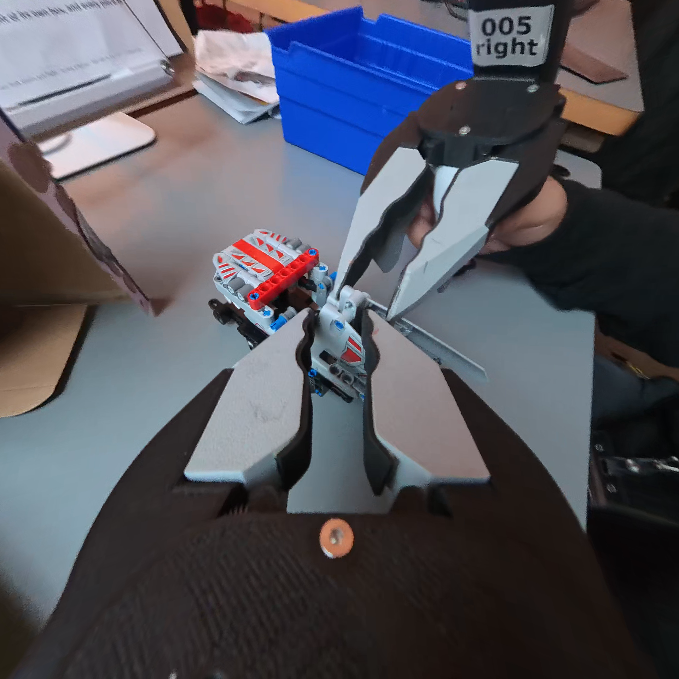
[INFO] the surface at (193,492) depth from viewpoint: 0.060 metres
[INFO] distance camera to the surface at (574,124): 0.480 metres
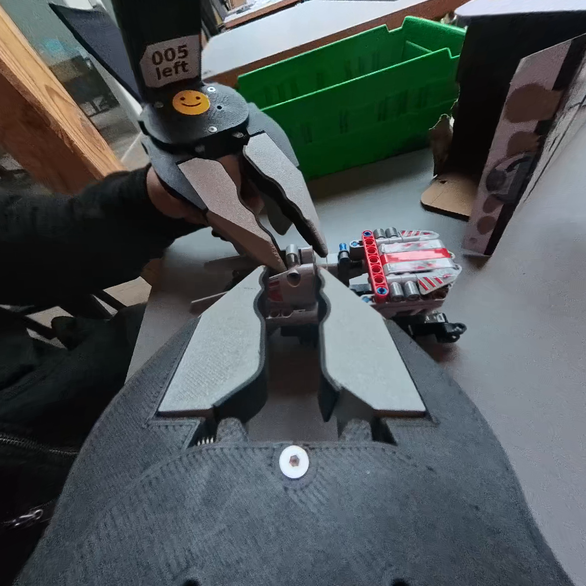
[INFO] the surface at (134,370) depth from viewpoint: 0.234 metres
[INFO] distance camera to the surface at (317,187): 0.344 metres
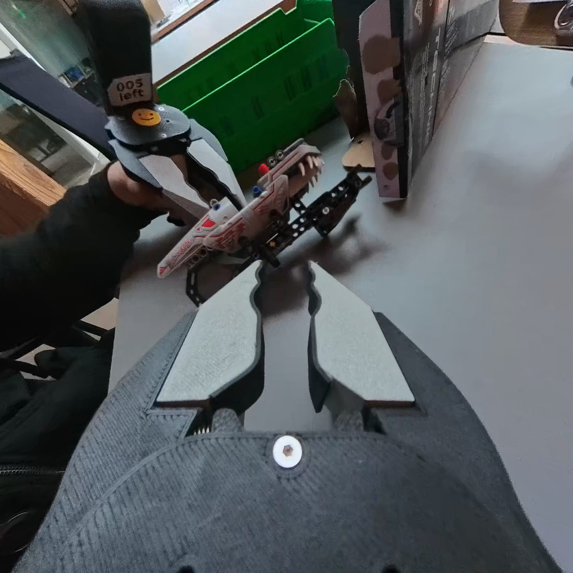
[INFO] the surface at (253,106) depth from viewpoint: 0.305 metres
[INFO] distance camera to the surface at (394,253): 0.204 metres
